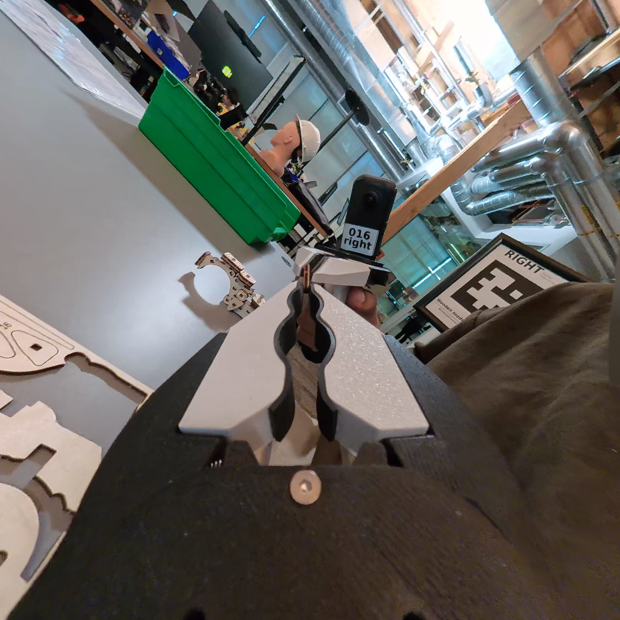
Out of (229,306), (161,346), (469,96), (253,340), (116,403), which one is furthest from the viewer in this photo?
(469,96)

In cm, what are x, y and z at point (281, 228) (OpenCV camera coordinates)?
(-6.4, -18.5, 59.1)

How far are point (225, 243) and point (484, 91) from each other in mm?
3115

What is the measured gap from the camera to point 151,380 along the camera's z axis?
0.154 m

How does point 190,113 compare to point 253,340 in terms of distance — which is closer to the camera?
point 253,340

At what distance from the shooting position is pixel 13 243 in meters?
0.144

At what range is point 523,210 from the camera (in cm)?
348.5

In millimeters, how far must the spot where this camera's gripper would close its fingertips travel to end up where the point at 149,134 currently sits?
487

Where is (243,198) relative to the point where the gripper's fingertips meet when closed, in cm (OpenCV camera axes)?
(-11.5, -18.0, 30.2)

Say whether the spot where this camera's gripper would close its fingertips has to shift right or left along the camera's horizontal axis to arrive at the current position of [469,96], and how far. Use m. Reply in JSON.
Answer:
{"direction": "right", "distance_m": 1.950}

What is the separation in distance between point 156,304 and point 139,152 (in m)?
0.316

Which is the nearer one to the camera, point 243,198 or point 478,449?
point 478,449

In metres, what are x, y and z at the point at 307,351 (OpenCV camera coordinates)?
(-0.002, 0.047, 0.292)

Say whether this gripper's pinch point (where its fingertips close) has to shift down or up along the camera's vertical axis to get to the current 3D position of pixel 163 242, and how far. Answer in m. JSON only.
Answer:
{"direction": "up", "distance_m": 0.055}

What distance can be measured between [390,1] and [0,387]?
18.385 feet

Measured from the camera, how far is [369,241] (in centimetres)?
29.2

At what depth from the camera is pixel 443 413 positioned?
0.224 feet

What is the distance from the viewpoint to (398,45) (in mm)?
3941

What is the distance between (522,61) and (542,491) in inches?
117.70

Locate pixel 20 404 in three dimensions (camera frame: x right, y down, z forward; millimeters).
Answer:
(-115, 38, 103)

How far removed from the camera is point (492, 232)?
383.6 centimetres

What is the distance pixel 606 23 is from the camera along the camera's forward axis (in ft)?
6.573

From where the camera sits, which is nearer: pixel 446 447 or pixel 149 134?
pixel 446 447

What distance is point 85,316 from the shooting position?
148mm

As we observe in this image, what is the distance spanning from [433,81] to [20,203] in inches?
209.54

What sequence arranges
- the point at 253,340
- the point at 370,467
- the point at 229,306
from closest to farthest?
the point at 370,467, the point at 253,340, the point at 229,306

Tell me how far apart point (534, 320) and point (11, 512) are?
1.374ft
